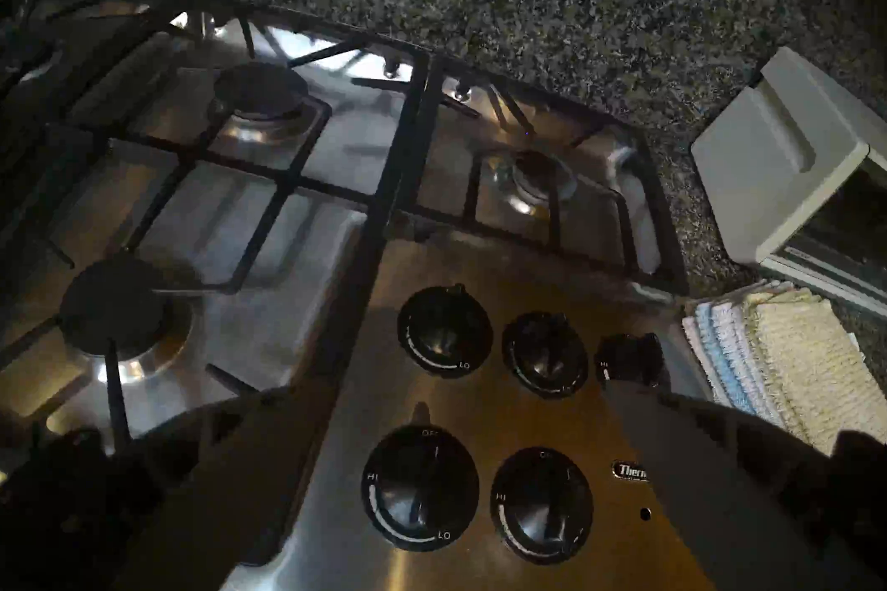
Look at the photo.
From the image, the width of the knob at (421, 492) is estimated at 7 cm.
Seen from the camera, the knob at (421, 492) lies at a depth of 22 cm.
From the white toaster oven at (828, 188) to the knob at (421, 492) it is 43 cm.
